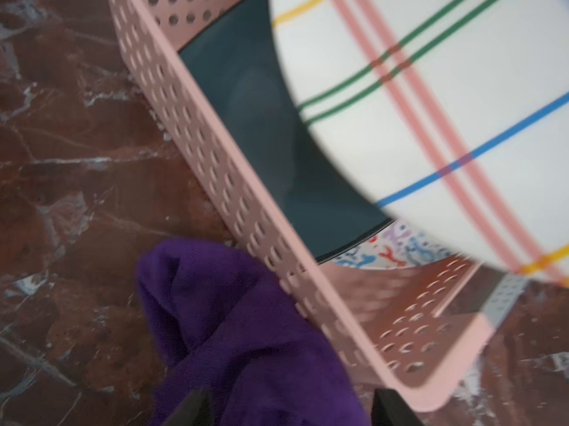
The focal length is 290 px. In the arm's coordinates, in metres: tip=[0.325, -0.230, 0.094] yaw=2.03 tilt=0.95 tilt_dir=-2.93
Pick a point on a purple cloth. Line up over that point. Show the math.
Purple cloth: pixel (236, 331)
Spot straight below the gripper: (257, 399)
Offset right in the image ≈ -0.012 m
Offset up in the image ≈ 0.028 m
Image right, in the arm's axes = (cos(yaw), sin(yaw)) = (cos(2.03), sin(2.03)) = (-0.443, 0.896)
Image up, in the arm's axes = (-sin(yaw), cos(yaw)) = (-0.896, -0.443)
Move = offset right × image right + offset up × image up = -0.012 × (-0.443, 0.896) + 0.028 × (-0.896, -0.443) = (-0.020, -0.023) m
Goal = tip + move = (0.325, -0.230) + (-0.020, -0.023) = (0.305, -0.253) m
Length of the move = √((-0.020)² + (-0.023)²) = 0.030 m
Lined up before the move (within 0.02 m)? 0.030 ≥ 0.02, so no
